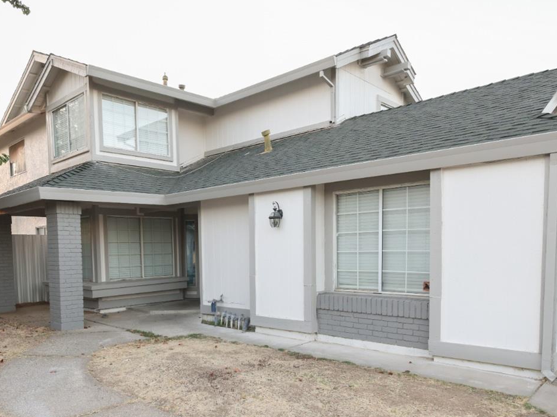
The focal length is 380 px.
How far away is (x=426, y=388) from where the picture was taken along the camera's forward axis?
4.36 meters

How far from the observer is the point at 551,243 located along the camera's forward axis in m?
4.53

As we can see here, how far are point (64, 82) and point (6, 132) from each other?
535 centimetres

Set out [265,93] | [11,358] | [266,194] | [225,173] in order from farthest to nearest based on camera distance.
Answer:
[265,93]
[225,173]
[266,194]
[11,358]

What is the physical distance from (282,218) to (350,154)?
1.56 meters

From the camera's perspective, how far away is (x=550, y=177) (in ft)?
14.9

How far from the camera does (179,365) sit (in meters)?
4.98

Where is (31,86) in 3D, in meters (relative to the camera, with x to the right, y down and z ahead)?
(-7.61, -3.76, 10.92)

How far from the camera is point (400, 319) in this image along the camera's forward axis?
568cm

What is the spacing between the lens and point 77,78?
9.04 meters

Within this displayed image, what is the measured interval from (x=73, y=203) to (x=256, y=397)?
5185 mm

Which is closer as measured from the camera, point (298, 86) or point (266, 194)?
point (266, 194)

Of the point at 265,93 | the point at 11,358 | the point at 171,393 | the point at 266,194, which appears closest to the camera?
the point at 171,393

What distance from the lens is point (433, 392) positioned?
426 cm

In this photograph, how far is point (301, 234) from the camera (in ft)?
21.0

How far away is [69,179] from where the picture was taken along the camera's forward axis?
284 inches

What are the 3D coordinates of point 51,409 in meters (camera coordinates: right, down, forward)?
(-2.24, 1.99, 3.54)

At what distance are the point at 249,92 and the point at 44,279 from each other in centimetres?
804

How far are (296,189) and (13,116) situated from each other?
39.4ft

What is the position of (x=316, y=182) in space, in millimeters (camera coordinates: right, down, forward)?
(570, -424, 6203)

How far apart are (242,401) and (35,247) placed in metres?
9.54

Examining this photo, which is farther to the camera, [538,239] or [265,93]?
[265,93]

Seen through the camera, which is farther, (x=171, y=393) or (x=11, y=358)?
(x=11, y=358)
